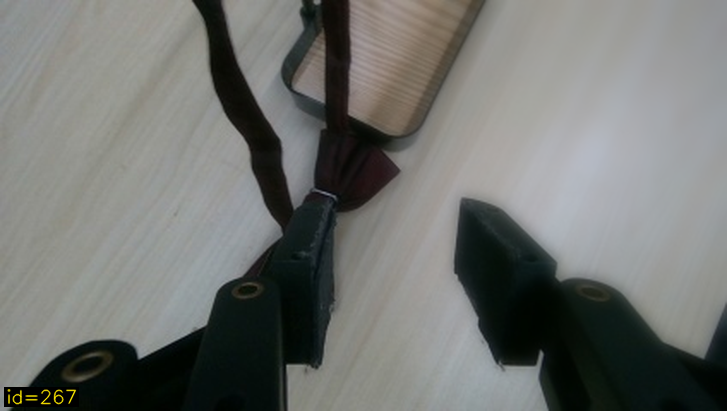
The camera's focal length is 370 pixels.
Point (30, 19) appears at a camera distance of 281 mm.
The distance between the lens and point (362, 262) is 245 mm.
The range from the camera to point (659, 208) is 248 mm.
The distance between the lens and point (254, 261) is 247 mm.
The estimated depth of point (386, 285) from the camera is 243 mm.
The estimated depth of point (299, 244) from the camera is 80 mm.
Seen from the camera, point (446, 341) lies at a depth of 236 mm.
